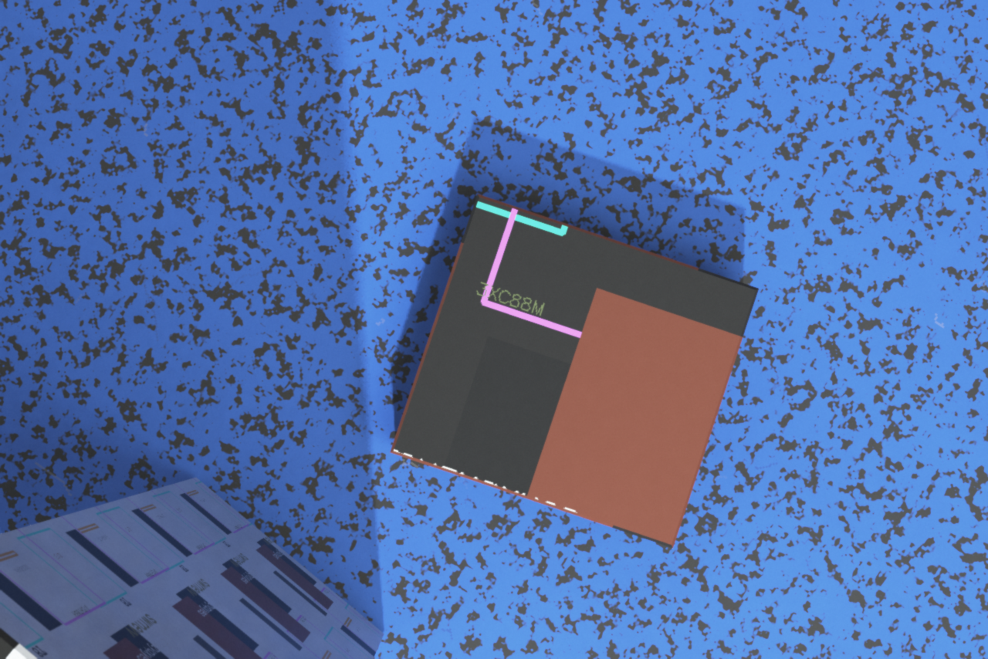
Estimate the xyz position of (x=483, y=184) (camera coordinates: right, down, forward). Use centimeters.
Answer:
(-0.3, -4.2, 44.9)

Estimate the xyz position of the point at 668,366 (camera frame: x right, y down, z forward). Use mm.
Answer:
(47, 10, 419)

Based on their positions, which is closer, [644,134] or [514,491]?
[514,491]

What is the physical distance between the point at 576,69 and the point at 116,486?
17.8cm

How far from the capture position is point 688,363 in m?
0.419

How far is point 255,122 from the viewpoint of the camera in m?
0.450

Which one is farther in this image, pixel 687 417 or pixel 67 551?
pixel 687 417

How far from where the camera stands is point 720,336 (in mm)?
420

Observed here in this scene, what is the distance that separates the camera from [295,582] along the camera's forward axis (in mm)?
415

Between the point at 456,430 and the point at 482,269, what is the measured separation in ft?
0.144

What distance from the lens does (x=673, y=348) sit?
419 mm

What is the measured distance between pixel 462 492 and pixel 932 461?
135mm

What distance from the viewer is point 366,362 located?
447mm

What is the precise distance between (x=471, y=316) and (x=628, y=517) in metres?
0.068

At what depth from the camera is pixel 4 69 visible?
0.450 m

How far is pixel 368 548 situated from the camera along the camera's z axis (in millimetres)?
445

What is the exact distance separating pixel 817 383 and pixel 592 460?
75mm

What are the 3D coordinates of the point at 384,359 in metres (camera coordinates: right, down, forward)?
(-0.031, 0.009, 0.447)

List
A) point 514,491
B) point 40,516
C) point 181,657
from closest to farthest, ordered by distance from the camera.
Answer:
point 181,657 → point 514,491 → point 40,516

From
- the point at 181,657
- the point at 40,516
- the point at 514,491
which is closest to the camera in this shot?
the point at 181,657

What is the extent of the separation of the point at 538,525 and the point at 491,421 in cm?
4.3

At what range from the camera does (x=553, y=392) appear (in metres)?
0.419

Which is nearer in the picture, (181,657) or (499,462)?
(181,657)
